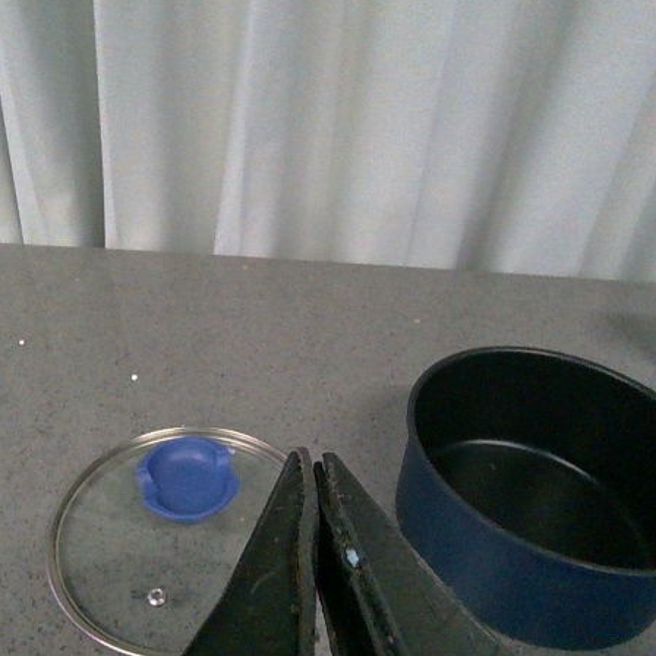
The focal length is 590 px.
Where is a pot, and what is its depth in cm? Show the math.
Position in the image: (560, 494)
Endpoints: (544, 644), (582, 359)
Apparent size = √((582 − 544)² + (644 − 359)²) = 288 px
True size ≈ 17.1 cm
Depth = focal length × true size ÷ apparent size = 590 × 17.1 ÷ 288 = 35.0 cm
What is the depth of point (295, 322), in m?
0.57
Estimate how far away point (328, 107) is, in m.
0.59
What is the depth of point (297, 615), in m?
0.06
